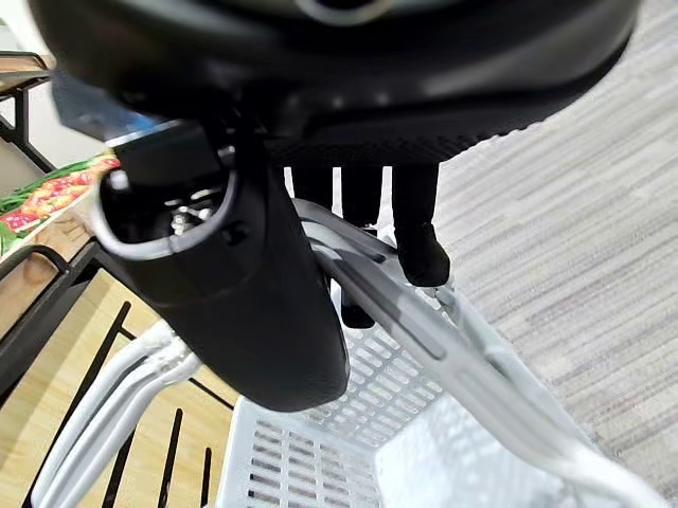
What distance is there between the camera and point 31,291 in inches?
19.03

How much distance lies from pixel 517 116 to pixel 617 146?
1175 millimetres

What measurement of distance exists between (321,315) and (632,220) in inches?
36.94

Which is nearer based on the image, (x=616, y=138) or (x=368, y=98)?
(x=368, y=98)

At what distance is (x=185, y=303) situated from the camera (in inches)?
2.40

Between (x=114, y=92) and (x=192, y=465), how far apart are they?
71.2 cm

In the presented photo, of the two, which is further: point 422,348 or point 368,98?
point 422,348

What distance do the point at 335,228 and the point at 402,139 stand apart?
0.039m

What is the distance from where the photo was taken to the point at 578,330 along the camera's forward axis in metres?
0.623

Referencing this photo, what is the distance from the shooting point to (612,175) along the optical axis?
0.843 metres

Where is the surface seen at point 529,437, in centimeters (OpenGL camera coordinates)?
(5.0, -4.6, -8.3)

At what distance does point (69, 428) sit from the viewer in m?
0.111

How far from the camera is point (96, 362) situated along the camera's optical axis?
533mm

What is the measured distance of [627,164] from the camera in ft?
2.758

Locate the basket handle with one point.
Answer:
(423, 319)

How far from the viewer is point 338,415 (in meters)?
0.335

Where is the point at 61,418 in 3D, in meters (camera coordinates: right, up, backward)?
(-0.379, -0.214, -0.434)
